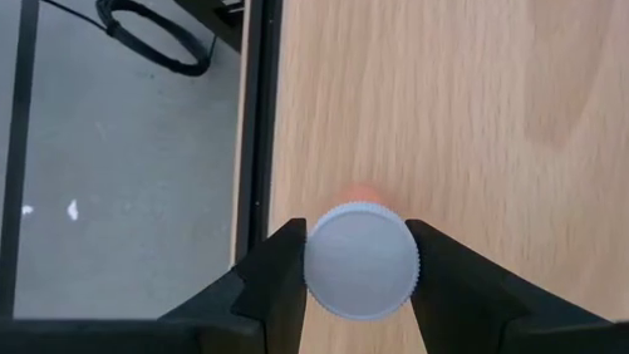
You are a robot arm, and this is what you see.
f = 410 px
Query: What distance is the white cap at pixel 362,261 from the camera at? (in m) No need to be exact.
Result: 0.09
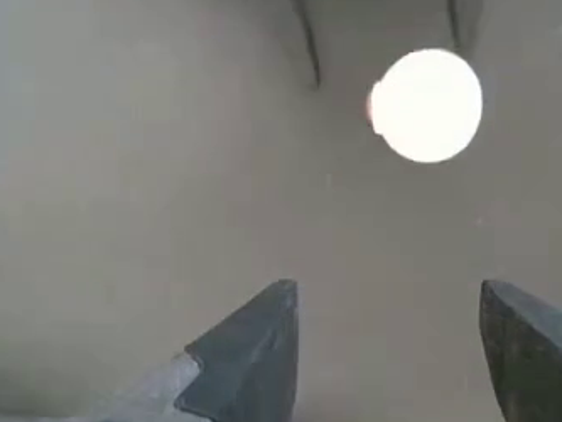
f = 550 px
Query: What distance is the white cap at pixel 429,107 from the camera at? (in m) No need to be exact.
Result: 0.14
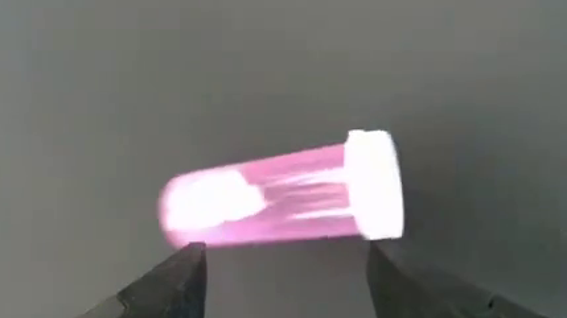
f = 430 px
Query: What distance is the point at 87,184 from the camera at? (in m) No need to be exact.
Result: 0.16
